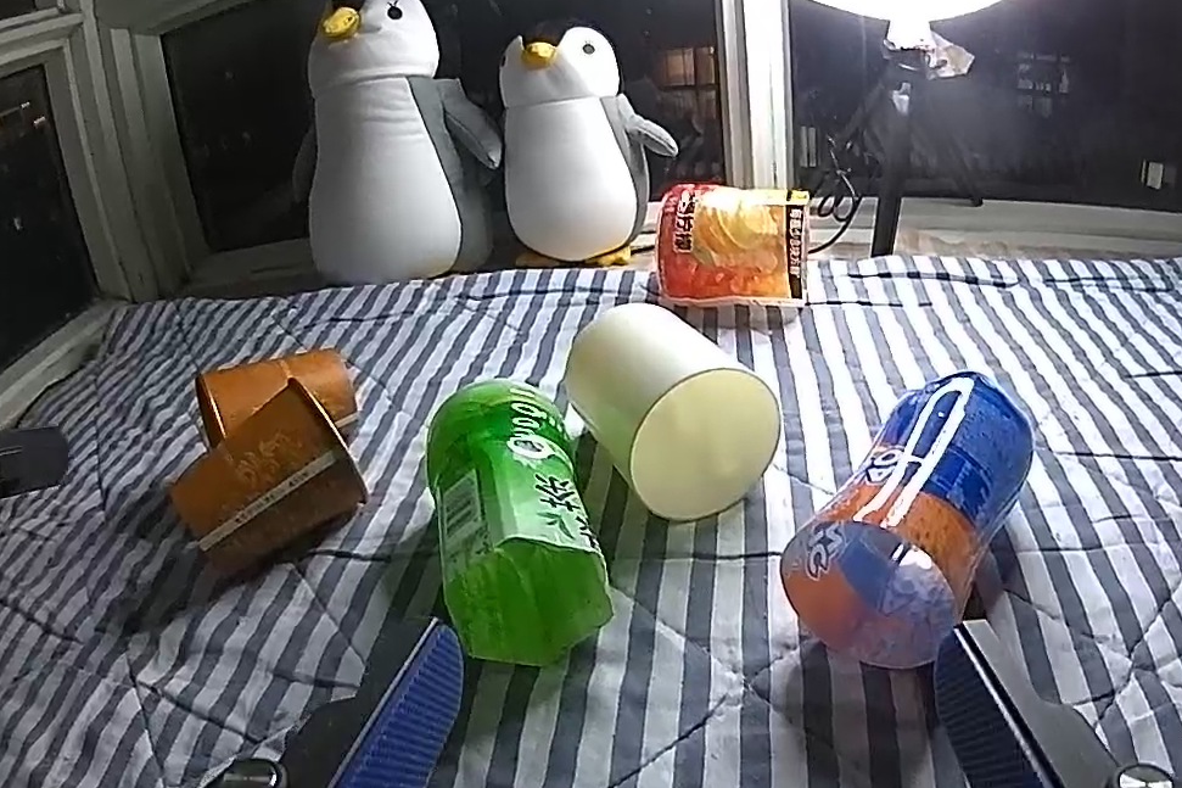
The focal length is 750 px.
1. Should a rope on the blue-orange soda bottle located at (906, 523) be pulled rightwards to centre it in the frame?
no
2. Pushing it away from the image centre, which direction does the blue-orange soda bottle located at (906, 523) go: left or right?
right
